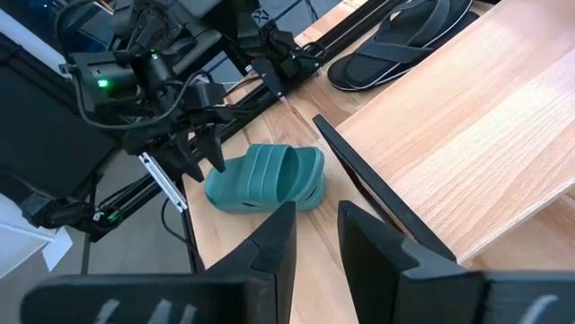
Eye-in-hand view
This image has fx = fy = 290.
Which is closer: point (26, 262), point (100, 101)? point (100, 101)
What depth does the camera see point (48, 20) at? approx. 3024 mm
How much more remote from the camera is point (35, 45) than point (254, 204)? approx. 2365 mm
